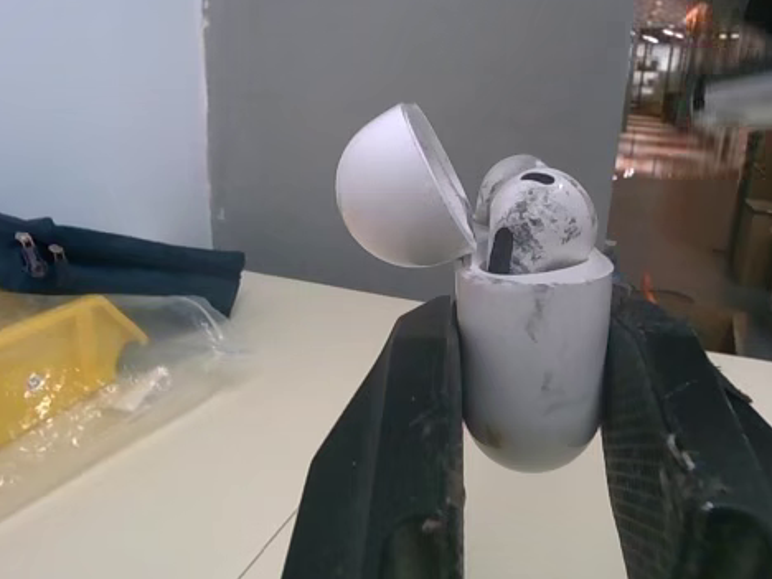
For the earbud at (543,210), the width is 1.3 centimeters.
